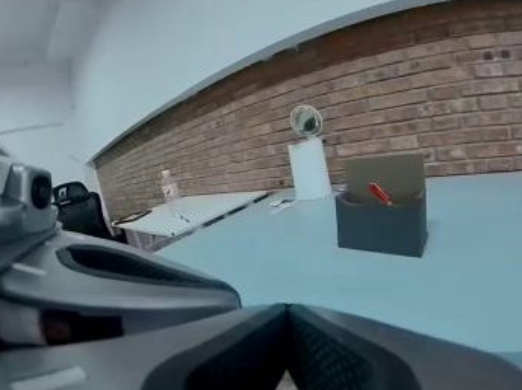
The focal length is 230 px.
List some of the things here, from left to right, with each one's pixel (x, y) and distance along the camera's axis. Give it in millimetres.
1. clear plastic bottle: [170, 189], 981 mm
2. round mirror: [306, 120], 870 mm
3. white paper roll: [309, 170], 808 mm
4. dark gray open box: [365, 222], 387 mm

